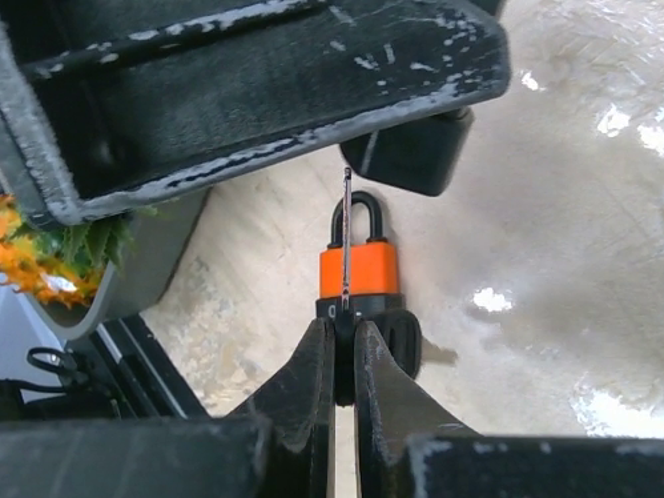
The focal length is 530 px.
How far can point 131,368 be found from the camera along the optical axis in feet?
1.412

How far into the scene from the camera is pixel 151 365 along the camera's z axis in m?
0.413

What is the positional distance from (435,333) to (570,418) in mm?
71

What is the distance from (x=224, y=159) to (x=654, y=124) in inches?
7.10

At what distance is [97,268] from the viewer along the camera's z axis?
1.124ft

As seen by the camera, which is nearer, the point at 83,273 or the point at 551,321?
the point at 551,321

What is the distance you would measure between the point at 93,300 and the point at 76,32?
1.040 ft

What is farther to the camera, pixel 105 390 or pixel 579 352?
pixel 105 390

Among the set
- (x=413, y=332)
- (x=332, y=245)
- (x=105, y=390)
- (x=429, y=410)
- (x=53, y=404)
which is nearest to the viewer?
(x=429, y=410)

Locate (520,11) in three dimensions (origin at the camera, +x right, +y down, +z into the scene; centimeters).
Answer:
(8.4, -10.6, 23.2)

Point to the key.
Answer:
(347, 241)

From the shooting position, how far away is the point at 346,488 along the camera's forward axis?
28.4cm

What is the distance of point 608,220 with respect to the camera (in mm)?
206

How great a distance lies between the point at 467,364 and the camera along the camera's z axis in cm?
24.3

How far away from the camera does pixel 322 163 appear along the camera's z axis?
0.305 metres

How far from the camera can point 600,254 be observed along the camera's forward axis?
8.15 inches

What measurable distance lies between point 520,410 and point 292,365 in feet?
0.520

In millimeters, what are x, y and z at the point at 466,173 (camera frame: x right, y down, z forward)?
(63, -35, 246)
